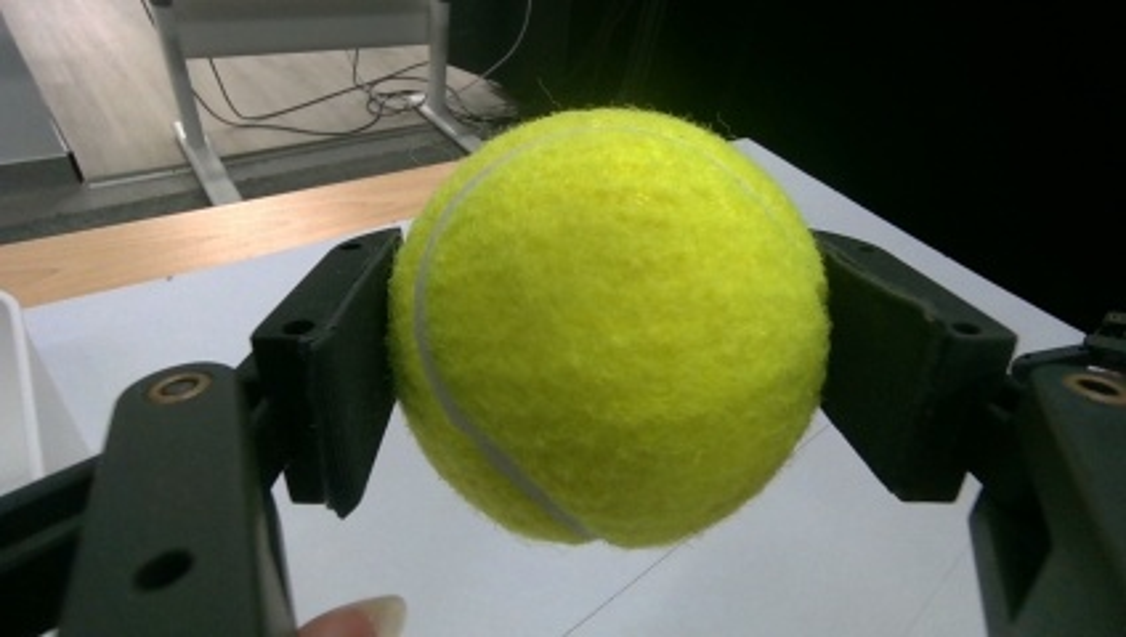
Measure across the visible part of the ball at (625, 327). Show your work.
Actual span ≈ 6.9 cm
Endpoints: (391, 327), (827, 327)
Span in the image = 827 - 391 = 436 px
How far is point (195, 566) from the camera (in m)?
0.050
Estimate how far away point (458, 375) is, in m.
0.083
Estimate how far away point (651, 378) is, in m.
0.076
